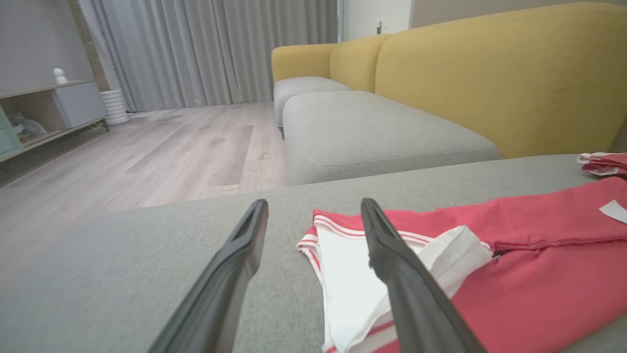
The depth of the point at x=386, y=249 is 76 millimetres.
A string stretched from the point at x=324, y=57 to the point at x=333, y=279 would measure 2670 millimetres.
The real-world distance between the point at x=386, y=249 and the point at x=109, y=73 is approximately 4020 millimetres.
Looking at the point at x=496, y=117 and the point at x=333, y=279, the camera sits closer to the point at x=333, y=279.
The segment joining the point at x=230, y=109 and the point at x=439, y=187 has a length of 3041 millimetres.
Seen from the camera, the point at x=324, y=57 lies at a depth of 2460 millimetres.
